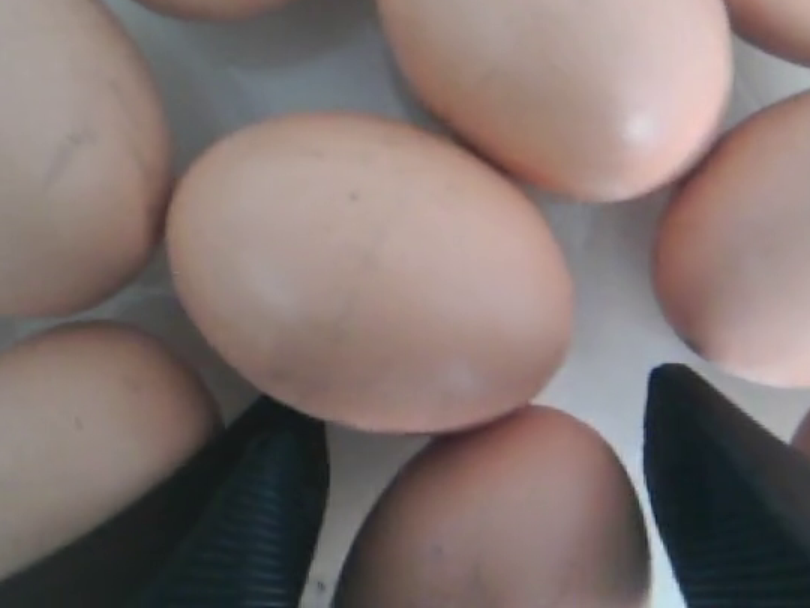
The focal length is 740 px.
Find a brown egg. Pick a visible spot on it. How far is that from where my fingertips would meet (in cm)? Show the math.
Where the fingertips would meet: at (484, 426), depth ≈ 12.0 cm
Brown egg: at (555, 26), depth ≈ 8.8 cm
Forward = object depth - fingertip depth = 8.8 - 12.0 = -3.2 cm
Right of the fingertips ≈ 0.8 cm
Down from the fingertips ≈ -5.6 cm
Distance = √(forward² + right² + down²) = √((-3.2)² + 0.8² + (-5.6)²) = 6.5 cm
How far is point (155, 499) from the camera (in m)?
0.08
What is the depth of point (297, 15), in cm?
12.7
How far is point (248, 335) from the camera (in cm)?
8.4
